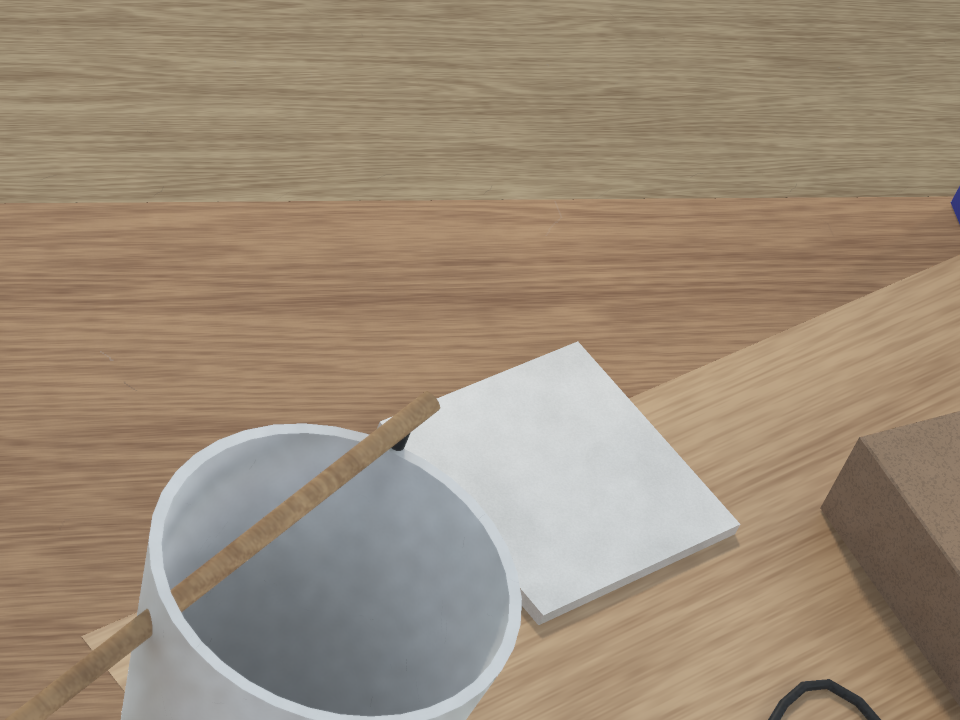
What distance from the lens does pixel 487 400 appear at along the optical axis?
136.1cm

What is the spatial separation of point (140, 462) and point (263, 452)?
17.33 inches

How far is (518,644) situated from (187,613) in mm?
413

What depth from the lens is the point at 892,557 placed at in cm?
134.8

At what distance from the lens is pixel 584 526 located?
1331mm

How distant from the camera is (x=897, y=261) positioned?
58.73 inches

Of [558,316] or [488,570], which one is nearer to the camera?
[488,570]

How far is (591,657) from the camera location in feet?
4.256

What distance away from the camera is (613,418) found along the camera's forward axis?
4.506 ft

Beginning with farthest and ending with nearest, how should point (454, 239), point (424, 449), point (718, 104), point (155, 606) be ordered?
point (718, 104), point (454, 239), point (424, 449), point (155, 606)

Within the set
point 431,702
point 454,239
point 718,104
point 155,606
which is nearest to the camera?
point 155,606

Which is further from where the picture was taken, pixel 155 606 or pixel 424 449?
pixel 424 449

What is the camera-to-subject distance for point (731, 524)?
135.4cm

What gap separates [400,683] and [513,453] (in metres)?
0.454

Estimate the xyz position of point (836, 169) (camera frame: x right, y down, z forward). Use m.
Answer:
(0.290, -0.155, 2.933)

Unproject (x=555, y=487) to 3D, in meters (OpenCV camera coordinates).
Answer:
(0.028, 0.047, 1.340)

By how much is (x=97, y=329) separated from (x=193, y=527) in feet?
1.574

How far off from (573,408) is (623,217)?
120 mm

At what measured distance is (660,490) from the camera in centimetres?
135.5

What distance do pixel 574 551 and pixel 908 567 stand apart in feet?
0.415

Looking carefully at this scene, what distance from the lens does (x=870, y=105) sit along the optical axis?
9.846 feet

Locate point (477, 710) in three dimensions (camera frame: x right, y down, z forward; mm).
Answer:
(-1, 123, 1265)
